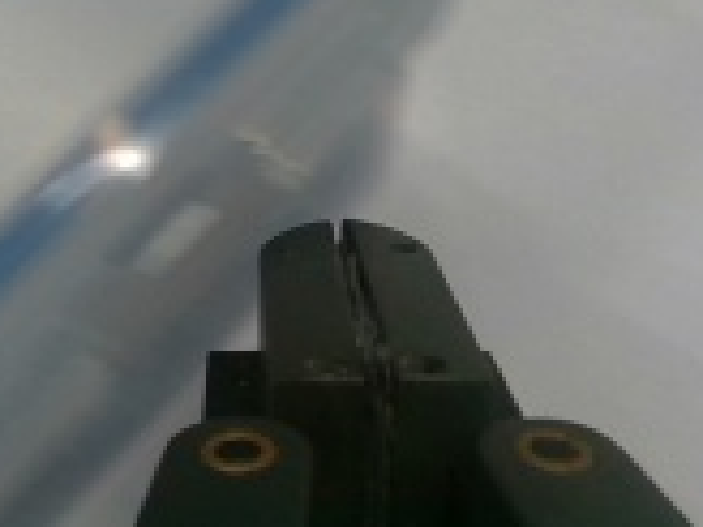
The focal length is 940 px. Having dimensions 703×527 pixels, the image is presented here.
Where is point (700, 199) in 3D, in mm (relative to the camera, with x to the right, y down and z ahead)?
(56, -11, 157)

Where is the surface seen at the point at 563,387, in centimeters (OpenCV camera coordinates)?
(3.1, 1.9, 14.4)

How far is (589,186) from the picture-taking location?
6.24 inches

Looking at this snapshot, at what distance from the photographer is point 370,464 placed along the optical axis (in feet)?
0.26

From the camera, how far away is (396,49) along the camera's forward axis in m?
0.17

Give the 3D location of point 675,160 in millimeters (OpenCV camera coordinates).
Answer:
(53, -17, 160)

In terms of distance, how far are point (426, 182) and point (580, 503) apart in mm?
96

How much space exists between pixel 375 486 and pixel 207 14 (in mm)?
118

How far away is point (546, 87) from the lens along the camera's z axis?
16.7 centimetres

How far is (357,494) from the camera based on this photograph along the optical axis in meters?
0.08

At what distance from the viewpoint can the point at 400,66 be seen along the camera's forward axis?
6.60 inches

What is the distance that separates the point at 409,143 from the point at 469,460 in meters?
0.09

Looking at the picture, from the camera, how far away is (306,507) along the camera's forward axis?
0.07 metres

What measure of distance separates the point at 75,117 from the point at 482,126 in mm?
72

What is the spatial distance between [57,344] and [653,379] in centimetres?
9.2

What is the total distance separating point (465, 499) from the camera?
0.08 metres

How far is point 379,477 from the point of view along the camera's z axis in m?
0.08

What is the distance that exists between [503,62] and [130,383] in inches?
3.40
